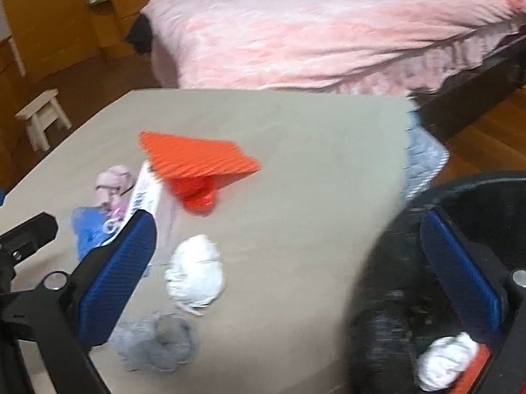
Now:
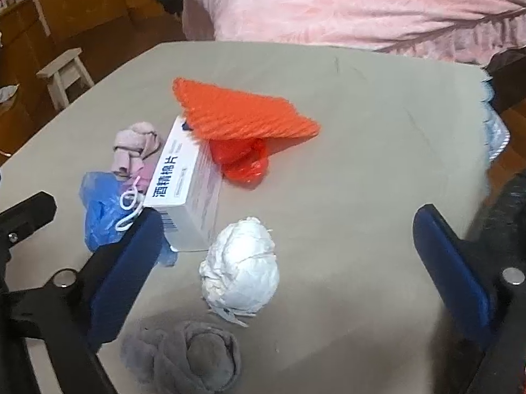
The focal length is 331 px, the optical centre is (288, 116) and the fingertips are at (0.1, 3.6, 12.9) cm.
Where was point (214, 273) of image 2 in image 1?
[174, 276]
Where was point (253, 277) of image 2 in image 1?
[201, 276]
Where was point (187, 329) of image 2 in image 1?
[155, 316]
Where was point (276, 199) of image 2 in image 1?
[225, 223]
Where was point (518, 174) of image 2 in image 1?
[424, 192]
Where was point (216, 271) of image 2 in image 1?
[175, 274]
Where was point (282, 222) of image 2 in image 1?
[228, 239]
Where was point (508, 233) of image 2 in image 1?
[402, 241]
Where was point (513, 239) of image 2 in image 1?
[408, 245]
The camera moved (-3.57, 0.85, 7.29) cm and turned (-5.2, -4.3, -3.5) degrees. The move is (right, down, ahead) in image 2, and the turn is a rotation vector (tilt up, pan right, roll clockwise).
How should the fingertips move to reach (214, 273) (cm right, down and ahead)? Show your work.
Same point in image 1: (174, 276)
Lens distortion: too large to triangulate
Depth ~ 17.7 cm
Right of the camera ~ -4.4 cm
Down from the camera ~ 9.3 cm
Offset = (right, down, depth) - fingertips = (-4.4, 9.3, 17.7) - (0.1, 3.6, 12.9) = (-4.5, 5.7, 4.8) cm
Between the fingers? no
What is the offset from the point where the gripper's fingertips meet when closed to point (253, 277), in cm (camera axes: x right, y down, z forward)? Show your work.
Same point in image 1: (201, 276)
Lens distortion: too large to triangulate
Depth ~ 16.7 cm
Right of the camera ~ -1.9 cm
Down from the camera ~ 8.9 cm
Offset = (right, down, depth) - fingertips = (-1.9, 8.9, 16.7) - (0.1, 3.6, 12.9) = (-2.0, 5.3, 3.8) cm
Between the fingers? no
